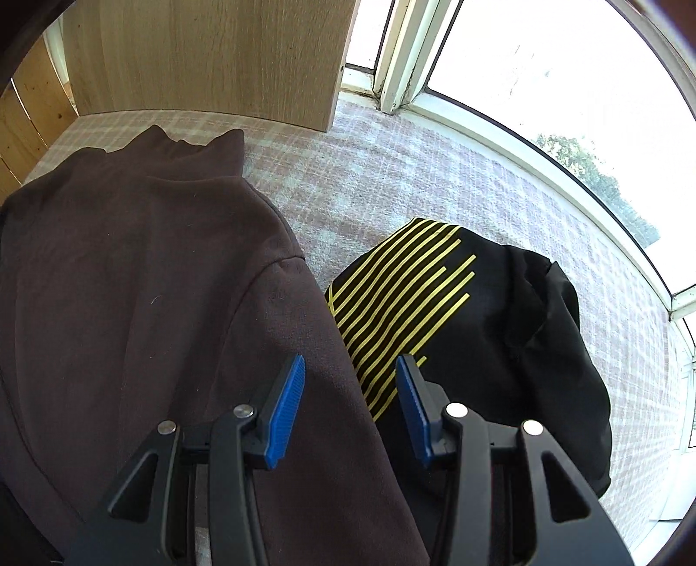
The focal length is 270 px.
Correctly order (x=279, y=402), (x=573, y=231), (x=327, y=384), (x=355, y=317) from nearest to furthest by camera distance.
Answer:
(x=279, y=402) → (x=327, y=384) → (x=355, y=317) → (x=573, y=231)

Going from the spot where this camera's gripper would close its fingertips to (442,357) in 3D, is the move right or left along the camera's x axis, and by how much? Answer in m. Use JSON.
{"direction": "right", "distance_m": 0.048}

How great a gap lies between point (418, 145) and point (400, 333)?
240mm

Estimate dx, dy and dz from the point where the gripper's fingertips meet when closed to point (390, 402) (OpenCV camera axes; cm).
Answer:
(2.2, 2.5, 0.7)

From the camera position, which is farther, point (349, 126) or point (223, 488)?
point (349, 126)

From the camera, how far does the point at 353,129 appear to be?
0.871 feet

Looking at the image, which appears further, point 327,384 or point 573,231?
point 573,231

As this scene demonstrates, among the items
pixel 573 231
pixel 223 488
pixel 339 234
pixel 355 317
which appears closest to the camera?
pixel 223 488

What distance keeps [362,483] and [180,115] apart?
419 mm

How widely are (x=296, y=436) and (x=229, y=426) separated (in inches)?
2.48

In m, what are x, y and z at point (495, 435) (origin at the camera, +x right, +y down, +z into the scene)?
(0.044, 0.043, 0.062)

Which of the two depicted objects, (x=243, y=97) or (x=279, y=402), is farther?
(x=243, y=97)

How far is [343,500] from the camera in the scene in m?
0.102

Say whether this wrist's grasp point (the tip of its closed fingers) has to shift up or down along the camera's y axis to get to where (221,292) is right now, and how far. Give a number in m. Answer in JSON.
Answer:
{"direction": "up", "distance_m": 0.035}

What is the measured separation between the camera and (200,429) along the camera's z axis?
6.5 cm

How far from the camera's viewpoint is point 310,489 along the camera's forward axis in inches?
4.20

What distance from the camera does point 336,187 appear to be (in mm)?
232

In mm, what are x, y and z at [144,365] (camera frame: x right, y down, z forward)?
(-125, 46, 123)

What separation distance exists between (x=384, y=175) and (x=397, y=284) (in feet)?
0.478

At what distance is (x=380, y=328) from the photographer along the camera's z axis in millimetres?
148

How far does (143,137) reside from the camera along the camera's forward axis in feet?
0.616

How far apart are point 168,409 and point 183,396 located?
0.013m

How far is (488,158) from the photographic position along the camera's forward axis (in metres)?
0.293

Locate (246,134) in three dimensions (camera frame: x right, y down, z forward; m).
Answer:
(-0.112, -0.169, 0.241)

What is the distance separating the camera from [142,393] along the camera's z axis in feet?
0.375

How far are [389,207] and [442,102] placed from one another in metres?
0.214

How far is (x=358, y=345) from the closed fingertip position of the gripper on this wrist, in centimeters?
2.4
